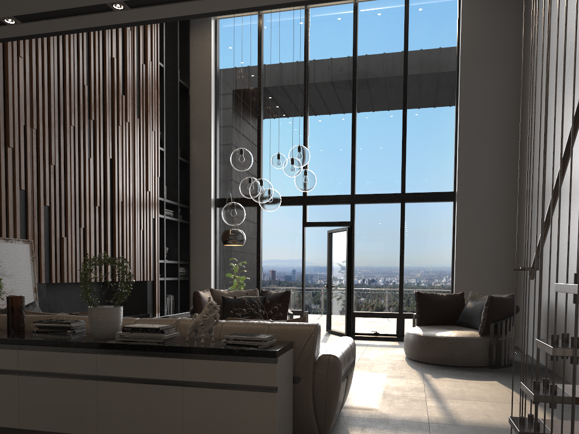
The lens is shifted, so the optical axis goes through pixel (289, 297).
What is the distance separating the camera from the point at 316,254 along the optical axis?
2668 cm

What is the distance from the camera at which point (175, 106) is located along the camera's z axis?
8.64 m

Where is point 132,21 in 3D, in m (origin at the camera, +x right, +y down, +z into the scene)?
(-0.95, -1.67, 2.99)

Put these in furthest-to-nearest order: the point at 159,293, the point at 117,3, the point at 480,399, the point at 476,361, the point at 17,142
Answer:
the point at 159,293, the point at 476,361, the point at 17,142, the point at 480,399, the point at 117,3

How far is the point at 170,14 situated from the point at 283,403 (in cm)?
238

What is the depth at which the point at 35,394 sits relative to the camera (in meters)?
3.16

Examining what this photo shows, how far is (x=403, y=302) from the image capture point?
860 centimetres

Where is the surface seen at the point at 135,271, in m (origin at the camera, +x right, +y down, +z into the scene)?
(-2.20, -0.37, 7.09)

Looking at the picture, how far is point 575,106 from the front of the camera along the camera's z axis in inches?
207

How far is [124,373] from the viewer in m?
3.00

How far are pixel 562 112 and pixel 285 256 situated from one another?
738cm

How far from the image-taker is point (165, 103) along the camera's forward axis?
8681 mm

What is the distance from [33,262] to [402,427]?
3999 mm

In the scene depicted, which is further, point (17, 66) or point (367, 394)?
point (17, 66)

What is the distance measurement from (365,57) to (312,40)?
1.00m

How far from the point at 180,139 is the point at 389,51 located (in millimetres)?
4004

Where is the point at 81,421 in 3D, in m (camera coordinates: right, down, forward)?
(-1.30, 0.77, 3.09)

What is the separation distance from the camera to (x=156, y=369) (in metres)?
2.95

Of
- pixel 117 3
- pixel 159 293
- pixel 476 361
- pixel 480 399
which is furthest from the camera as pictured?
pixel 159 293

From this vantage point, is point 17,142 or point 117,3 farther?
point 17,142

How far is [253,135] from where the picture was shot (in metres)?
9.11

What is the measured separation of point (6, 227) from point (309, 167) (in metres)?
5.37

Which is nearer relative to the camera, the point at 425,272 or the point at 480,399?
the point at 480,399
